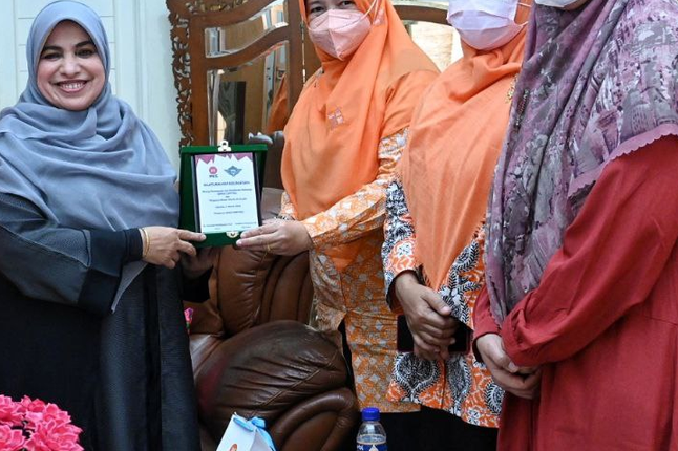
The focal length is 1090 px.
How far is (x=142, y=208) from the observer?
2.23 metres

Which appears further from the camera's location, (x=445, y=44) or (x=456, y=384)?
(x=445, y=44)

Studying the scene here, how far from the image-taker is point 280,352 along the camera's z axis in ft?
8.45

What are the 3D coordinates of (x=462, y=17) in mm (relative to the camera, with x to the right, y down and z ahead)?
(229, -390, 2065)

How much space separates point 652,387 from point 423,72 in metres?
1.03

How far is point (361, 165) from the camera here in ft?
7.71

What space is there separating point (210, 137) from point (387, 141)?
2730 millimetres

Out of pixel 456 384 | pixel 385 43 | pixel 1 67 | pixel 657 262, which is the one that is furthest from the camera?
pixel 1 67

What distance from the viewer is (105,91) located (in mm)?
2296

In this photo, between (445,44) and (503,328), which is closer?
(503,328)

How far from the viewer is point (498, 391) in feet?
6.47

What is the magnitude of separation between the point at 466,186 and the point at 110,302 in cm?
73

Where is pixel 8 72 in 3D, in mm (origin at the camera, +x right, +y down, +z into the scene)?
(-1493, -693, 4823)

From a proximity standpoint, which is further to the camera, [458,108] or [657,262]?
[458,108]

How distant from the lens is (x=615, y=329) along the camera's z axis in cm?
164

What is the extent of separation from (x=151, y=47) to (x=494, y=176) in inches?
131

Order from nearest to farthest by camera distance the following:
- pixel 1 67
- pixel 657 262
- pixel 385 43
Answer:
pixel 657 262 → pixel 385 43 → pixel 1 67

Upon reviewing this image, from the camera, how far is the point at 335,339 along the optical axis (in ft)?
8.54

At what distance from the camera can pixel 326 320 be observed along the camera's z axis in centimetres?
252

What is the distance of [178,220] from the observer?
7.50 feet

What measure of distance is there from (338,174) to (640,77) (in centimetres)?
91

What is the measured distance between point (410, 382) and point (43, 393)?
0.74 meters

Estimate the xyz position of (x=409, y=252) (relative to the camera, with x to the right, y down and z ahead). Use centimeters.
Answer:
(13, 5, 209)
